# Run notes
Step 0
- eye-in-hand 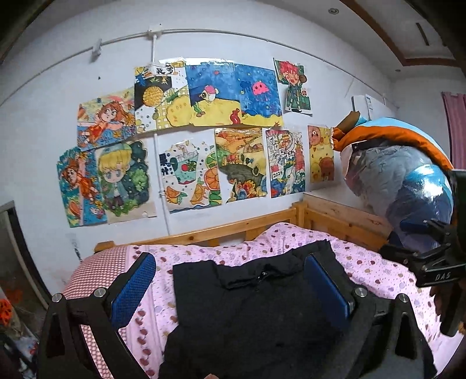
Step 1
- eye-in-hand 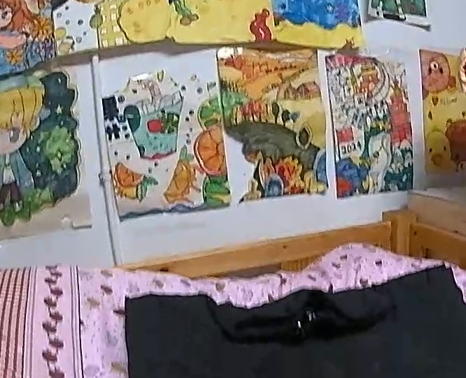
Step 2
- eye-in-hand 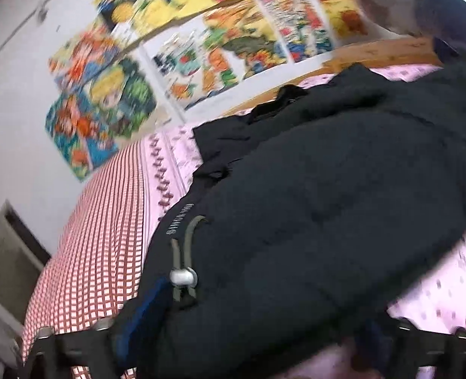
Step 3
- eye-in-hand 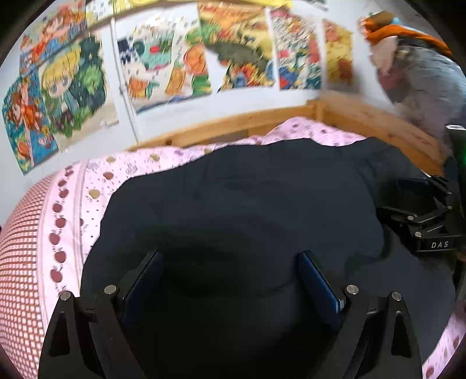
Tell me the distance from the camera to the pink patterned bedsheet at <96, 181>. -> 23.2 centimetres.
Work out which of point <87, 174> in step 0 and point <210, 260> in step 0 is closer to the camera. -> Point <210, 260> in step 0.
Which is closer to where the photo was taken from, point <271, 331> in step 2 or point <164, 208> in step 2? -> Point <271, 331> in step 2.
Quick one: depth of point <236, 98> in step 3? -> 55.6 centimetres.
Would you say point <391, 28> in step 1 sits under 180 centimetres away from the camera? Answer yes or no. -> Yes.
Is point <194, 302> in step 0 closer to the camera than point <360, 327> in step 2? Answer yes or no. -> No.
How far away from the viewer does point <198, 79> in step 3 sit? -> 47.2 centimetres.
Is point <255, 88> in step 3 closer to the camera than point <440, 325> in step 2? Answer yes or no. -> No.
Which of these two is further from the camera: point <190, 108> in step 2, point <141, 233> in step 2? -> Point <190, 108> in step 2.
